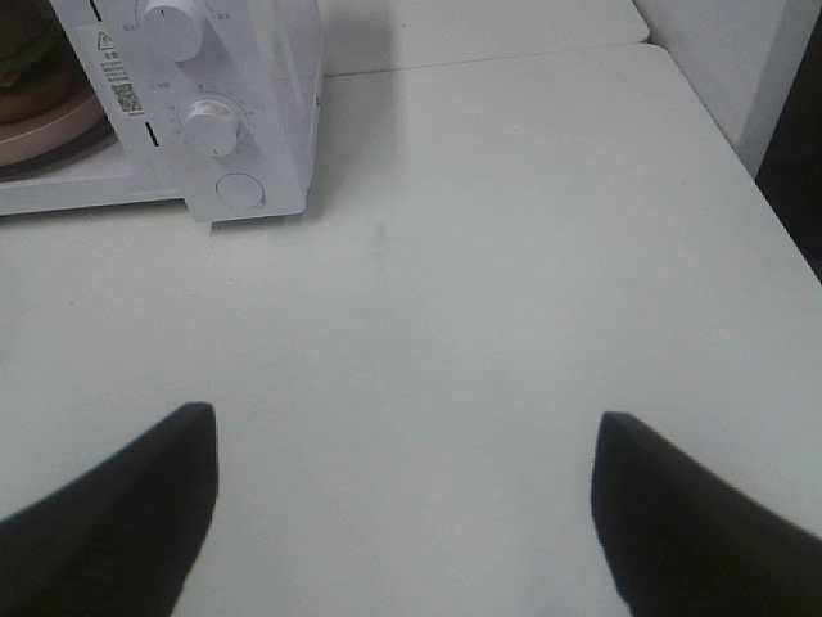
(1) What's the approach distance from the fingertips to the dial seen at (212, 125)?
Solution: 351 millimeters
(2) What's the approach distance from the fingertips to the round button seen at (240, 192)?
Solution: 394 millimeters
(3) Lateral offset, tool tip to the dial seen at (212, 125)?
Solution: 128 millimeters to the left
(4) I'm aiming for the round button seen at (240, 192): left or right from here?
Solution: Left
